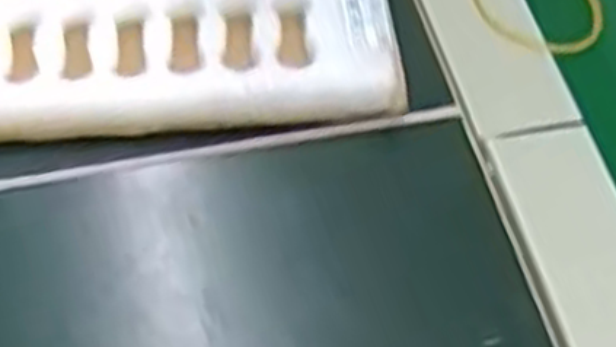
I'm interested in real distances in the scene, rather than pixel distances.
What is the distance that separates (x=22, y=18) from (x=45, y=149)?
0.174 feet

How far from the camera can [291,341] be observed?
0.358 metres

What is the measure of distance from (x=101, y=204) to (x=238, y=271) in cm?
5.5

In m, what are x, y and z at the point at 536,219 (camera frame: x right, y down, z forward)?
(0.081, 0.016, 0.403)

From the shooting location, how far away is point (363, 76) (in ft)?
1.264

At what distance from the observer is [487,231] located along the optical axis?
0.383 metres

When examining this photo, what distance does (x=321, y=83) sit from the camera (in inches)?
15.18

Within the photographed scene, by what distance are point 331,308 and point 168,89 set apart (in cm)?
9.6

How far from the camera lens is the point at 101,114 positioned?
0.382m

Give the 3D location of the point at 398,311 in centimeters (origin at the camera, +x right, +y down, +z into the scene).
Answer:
(2.9, 4.6, 36.6)

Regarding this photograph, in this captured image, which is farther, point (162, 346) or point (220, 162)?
point (220, 162)

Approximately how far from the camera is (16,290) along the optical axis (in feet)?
1.184

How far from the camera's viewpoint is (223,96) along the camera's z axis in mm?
384

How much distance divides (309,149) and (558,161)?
3.56 inches

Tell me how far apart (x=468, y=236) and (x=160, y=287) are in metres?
0.107

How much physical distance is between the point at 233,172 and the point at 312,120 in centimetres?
3.5

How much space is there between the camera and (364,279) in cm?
37.3

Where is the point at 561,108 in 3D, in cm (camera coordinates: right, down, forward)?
(9.3, -2.5, 41.6)

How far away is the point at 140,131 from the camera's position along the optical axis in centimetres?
38.8
